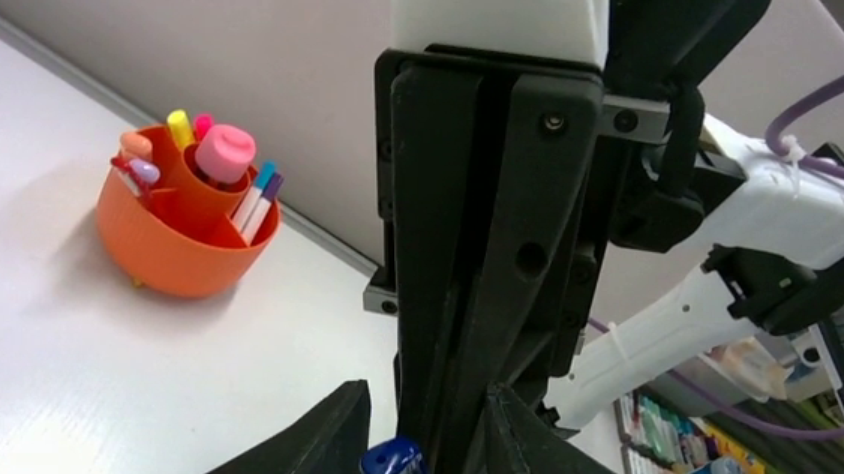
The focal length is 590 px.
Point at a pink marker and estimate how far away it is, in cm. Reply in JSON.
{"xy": [227, 149], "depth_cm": 49.5}
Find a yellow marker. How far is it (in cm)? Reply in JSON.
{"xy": [177, 122], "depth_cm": 52.9}
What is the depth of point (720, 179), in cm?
28.7
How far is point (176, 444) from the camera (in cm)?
48.2
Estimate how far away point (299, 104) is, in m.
0.720
